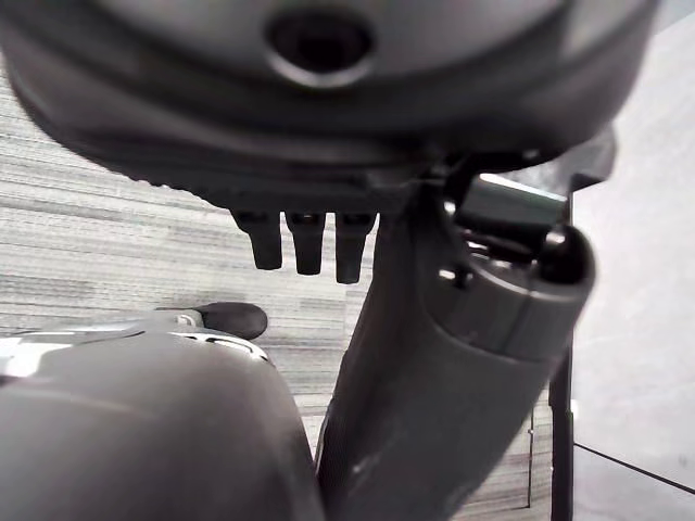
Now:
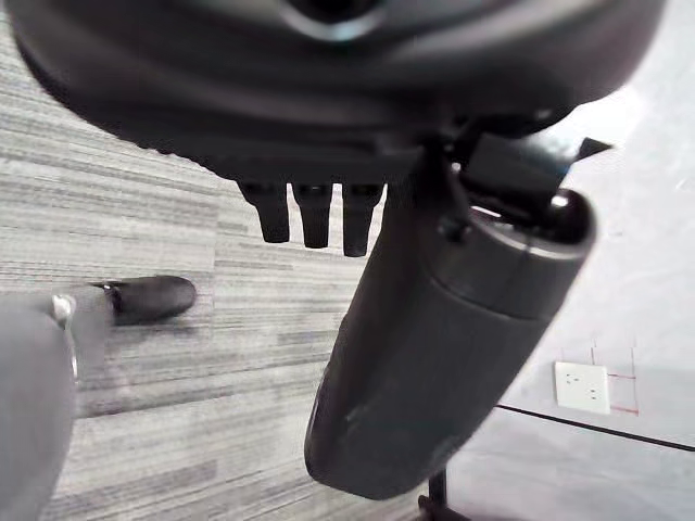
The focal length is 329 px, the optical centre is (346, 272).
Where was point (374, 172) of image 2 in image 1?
on the gripper
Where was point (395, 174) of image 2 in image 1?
on the gripper
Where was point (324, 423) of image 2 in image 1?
on the gripper
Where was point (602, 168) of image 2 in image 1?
hidden
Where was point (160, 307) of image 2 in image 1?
on the gripper
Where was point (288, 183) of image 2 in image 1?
on the gripper
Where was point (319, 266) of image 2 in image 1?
moved
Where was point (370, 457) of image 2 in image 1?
on the gripper
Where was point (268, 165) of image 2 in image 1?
on the gripper
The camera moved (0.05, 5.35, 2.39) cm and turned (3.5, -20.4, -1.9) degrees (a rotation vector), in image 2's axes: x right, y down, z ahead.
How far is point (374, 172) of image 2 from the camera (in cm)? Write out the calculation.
In image 1: it moves with the camera, so can't triangulate
Estimated depth: about 6.7 cm
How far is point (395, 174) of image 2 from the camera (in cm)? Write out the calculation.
In image 1: it moves with the camera, so can't triangulate
Estimated depth: about 6.9 cm
